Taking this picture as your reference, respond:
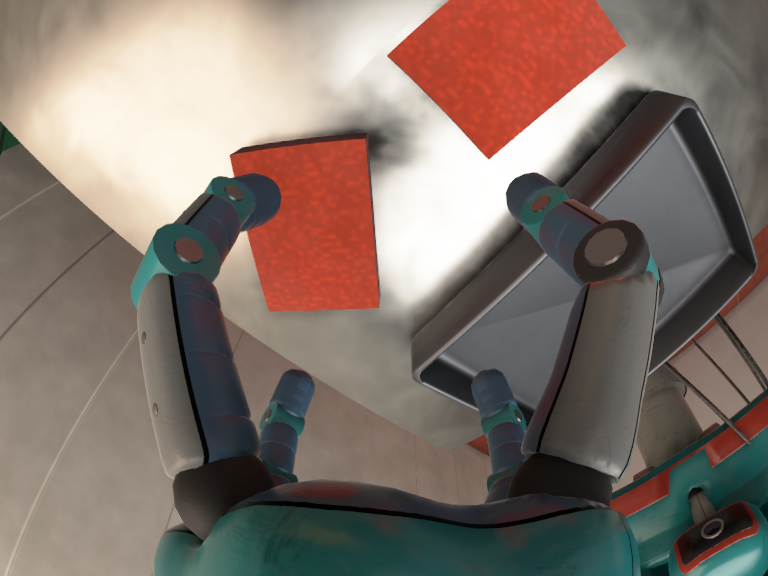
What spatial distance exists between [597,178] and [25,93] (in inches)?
14.96

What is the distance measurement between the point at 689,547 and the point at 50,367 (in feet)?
3.875

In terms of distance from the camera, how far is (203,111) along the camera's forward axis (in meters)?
0.167

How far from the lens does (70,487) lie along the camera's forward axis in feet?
1.642

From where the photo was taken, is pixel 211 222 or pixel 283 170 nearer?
pixel 211 222

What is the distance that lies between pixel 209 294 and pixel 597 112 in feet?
0.681

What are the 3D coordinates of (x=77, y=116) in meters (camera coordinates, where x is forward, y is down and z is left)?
(0.159, -0.112, 0.201)

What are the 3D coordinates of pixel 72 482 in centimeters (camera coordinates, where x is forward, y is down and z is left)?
(51.1, 43.1, 69.1)

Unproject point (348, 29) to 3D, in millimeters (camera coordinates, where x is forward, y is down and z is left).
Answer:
(146, -126, 17)

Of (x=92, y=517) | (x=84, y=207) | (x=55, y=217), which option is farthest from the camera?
(x=84, y=207)

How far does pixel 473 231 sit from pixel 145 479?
920 mm

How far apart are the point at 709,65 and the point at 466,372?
284 millimetres

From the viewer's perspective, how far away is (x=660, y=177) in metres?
0.175

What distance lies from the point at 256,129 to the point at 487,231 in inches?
5.66

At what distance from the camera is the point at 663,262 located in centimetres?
20.9

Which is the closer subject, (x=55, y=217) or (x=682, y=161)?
(x=682, y=161)

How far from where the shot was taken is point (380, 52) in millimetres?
153

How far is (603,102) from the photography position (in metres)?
0.159

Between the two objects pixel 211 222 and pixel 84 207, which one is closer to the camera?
pixel 211 222

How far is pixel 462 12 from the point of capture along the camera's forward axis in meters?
0.126

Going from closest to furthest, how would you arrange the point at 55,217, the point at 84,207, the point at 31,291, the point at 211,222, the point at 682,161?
the point at 211,222, the point at 682,161, the point at 31,291, the point at 55,217, the point at 84,207

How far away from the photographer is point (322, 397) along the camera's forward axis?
1316 mm

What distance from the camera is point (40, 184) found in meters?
0.810
